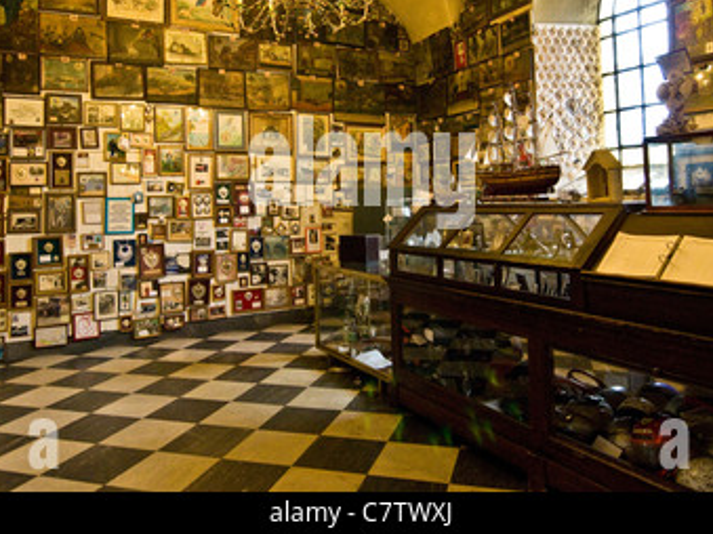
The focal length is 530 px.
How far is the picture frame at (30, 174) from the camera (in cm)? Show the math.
Edge pixels: (9, 174), (47, 174)
True span ≈ 37.9 cm
Span in pixels = 47 - 9 = 38 px
Depth = focal length · true span / span in pixels = 530 · 37.9 / 38 = 528.6 cm
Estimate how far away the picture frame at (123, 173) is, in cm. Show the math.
Edge pixels: (108, 173), (141, 173)
True span ≈ 35.3 cm
Span in pixels = 141 - 108 = 33 px
Depth = focal length · true span / span in pixels = 530 · 35.3 / 33 = 566.9 cm
